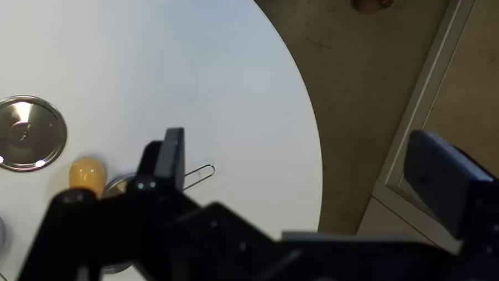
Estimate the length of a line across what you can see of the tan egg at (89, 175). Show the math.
Actual size ≈ 4.9 cm
Endpoints: (69, 168), (105, 181)
Size in the image = √((105 - 69)² + (181 - 168)²) = 38 px
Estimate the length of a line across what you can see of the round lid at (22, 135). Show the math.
Actual size ≈ 9.5 cm
Endpoints: (22, 96), (22, 170)
Size in the image = 170 - 96 = 74 px
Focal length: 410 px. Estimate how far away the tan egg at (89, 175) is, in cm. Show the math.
Depth = focal length × actual size / size in the image = 410 × 4.9 / 38 = 52.9 cm
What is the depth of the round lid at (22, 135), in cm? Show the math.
Depth = focal length × actual size / size in the image = 410 × 9.5 / 74 = 52.6 cm
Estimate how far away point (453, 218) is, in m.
0.131
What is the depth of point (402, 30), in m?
1.545
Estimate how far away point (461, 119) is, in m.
1.486
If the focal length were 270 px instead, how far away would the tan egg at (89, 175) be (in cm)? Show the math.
Depth = focal length × actual size / size in the image = 270 × 4.9 / 38 = 34.8 cm
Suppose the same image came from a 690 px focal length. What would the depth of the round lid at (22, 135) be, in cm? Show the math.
Depth = focal length × actual size / size in the image = 690 × 9.5 / 74 = 88.6 cm
